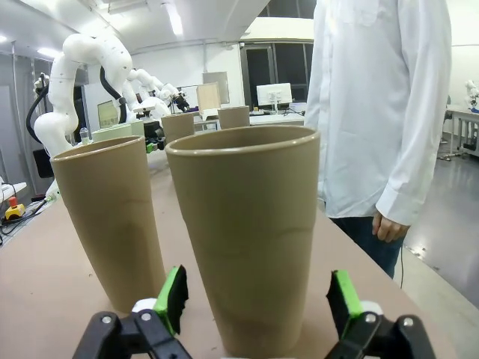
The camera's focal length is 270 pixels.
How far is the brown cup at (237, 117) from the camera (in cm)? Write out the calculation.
Actual size: about 7.7 cm
Endpoints: (219, 119), (248, 116)
Size in the image = sqrt((248 - 219)^2 + (119 - 116)^2) = 29 px
Distance from the camera = focal length * actual size / size in the image = 270 * 7.7 / 29 = 71.7 cm
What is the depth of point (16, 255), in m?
0.344
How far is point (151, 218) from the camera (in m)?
0.230
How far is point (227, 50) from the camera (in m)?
5.681
